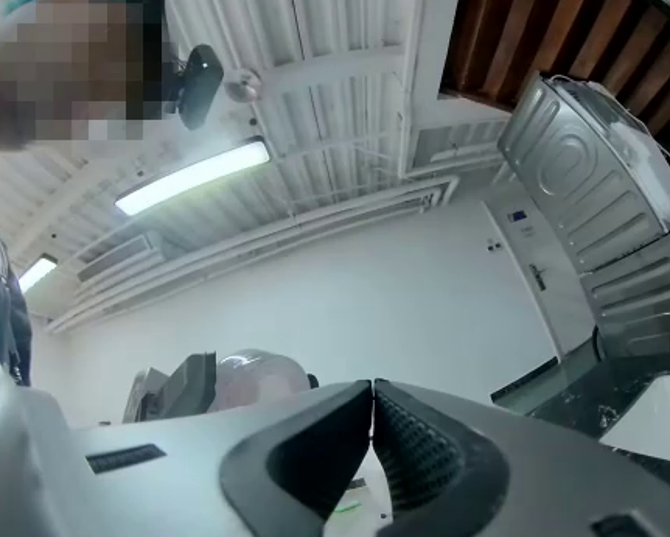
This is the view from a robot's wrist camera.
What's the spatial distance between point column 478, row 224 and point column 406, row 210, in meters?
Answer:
Best guess: 0.877 m.
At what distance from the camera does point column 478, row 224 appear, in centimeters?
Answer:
237.6 cm or so.
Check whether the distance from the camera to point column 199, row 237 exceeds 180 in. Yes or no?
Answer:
No
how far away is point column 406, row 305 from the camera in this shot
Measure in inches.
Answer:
I'd estimate 87.3 in.
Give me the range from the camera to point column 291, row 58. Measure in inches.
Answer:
That's 45.6 in.
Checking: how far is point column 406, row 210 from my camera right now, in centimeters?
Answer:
The depth is 248.4 cm.
